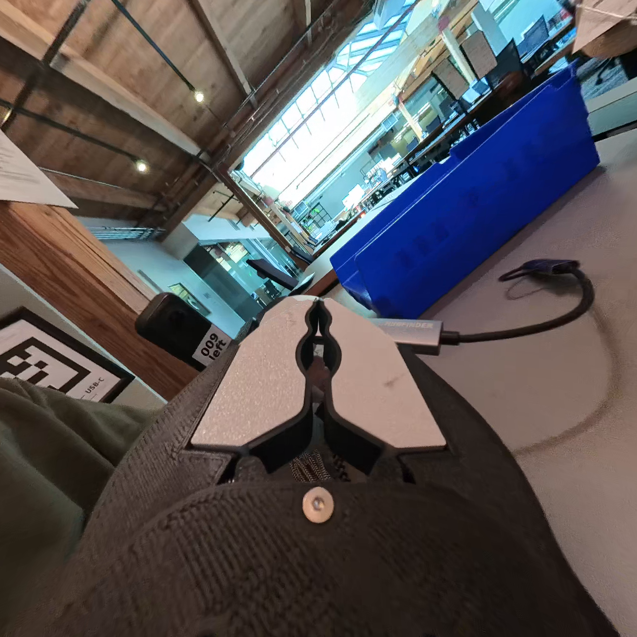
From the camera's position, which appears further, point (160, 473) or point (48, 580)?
point (48, 580)

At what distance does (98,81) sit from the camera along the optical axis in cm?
243.5

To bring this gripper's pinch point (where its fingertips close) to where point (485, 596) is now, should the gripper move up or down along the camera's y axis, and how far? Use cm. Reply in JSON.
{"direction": "down", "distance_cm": 5.0}

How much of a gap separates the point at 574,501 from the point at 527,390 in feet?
0.196

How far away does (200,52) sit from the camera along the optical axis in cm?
328.4

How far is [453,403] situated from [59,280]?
1069 mm

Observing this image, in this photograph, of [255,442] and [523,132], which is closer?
[255,442]

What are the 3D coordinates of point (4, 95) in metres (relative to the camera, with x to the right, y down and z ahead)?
(-2.656, -1.892, 2.263)

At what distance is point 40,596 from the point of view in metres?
0.203

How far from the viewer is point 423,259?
11.33 inches

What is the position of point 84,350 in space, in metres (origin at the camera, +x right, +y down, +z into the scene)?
(-0.626, 0.085, 0.714)

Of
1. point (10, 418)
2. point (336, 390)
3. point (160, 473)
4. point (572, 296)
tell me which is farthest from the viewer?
point (10, 418)

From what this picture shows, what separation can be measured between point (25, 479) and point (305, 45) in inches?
242.24

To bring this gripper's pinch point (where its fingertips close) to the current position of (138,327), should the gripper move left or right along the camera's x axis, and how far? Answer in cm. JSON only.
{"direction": "left", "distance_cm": 15.1}

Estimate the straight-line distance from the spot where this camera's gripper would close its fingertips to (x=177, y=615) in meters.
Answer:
0.119

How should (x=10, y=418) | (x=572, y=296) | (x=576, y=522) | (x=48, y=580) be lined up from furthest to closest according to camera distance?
1. (x=10, y=418)
2. (x=48, y=580)
3. (x=572, y=296)
4. (x=576, y=522)

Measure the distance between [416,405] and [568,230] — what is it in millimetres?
278

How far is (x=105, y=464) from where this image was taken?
1.046 feet

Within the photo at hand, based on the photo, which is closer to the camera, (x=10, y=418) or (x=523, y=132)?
(x=523, y=132)

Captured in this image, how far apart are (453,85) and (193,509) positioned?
3190 mm

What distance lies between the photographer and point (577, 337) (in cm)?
15.7

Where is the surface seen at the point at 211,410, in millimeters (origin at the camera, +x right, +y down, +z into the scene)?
(-29, 25, 72)

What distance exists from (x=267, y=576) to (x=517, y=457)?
0.466 feet

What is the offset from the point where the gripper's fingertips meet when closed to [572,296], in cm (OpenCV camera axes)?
(17.3, -0.7, 3.8)

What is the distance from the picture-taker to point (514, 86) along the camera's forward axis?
265.5cm

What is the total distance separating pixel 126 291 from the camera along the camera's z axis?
850 mm

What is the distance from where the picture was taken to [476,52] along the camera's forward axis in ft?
7.415
